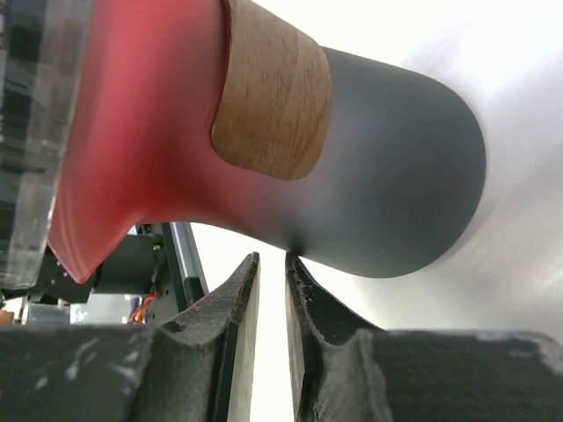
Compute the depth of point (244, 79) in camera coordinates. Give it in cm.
Roughly 8.5 cm.
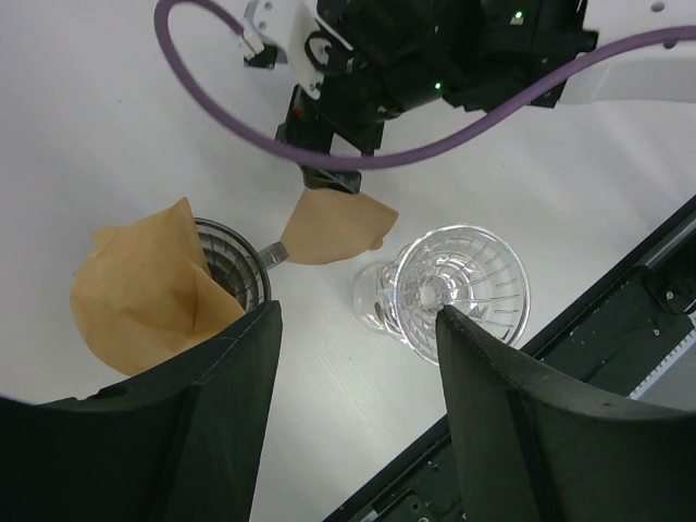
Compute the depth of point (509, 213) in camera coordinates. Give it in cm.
Roughly 55.1 cm.
